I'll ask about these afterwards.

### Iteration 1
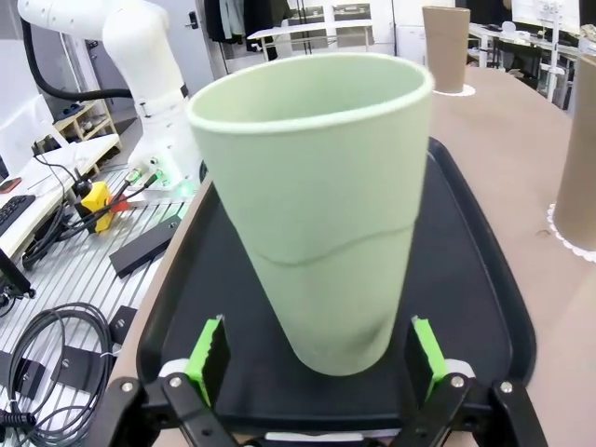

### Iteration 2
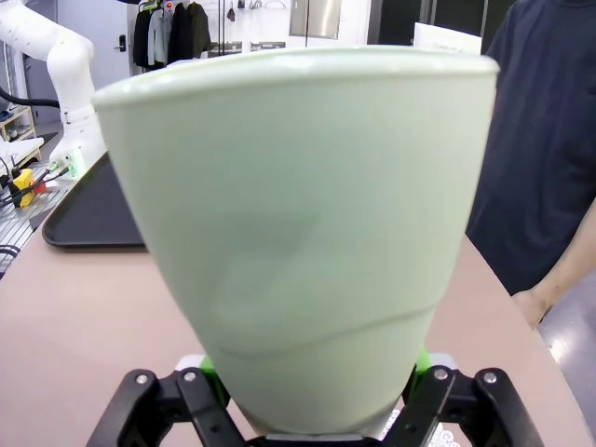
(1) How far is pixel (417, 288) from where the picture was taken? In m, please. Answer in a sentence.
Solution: Pixel (417, 288) sits about 0.063m away.
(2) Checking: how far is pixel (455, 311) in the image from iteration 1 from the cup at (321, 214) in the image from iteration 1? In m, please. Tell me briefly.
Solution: Estimated: 0.161m.
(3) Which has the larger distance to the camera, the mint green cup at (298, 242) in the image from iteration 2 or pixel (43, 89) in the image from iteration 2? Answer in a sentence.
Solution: Pixel (43, 89) in the image from iteration 2 is further away.
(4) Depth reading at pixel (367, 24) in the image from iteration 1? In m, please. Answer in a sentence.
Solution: Its depth is about 2.939m.
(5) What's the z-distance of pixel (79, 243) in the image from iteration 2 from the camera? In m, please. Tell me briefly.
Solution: Estimated at 0.334m.
